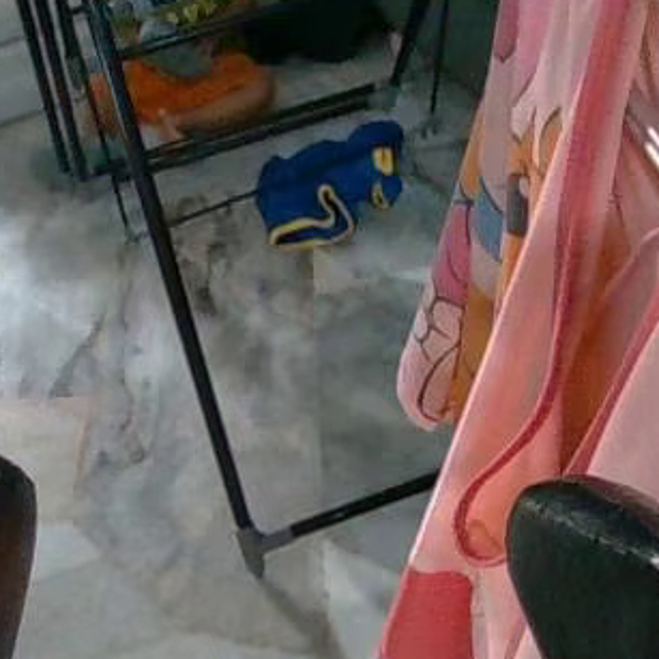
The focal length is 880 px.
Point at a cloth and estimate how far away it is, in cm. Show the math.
Position in the image: (312, 192)
Edges: (262, 214), (397, 166)
Size in pixels = sqrt((397 - 262)**2 + (214 - 166)**2) = 143 px
Physical size ~ 21.2 cm
Depth = focal length * physical size / size in pixels = 880 * 21.2 / 143 = 130.5 cm
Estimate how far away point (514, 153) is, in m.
0.353
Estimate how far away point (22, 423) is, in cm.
111.5
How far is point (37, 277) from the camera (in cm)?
129.4
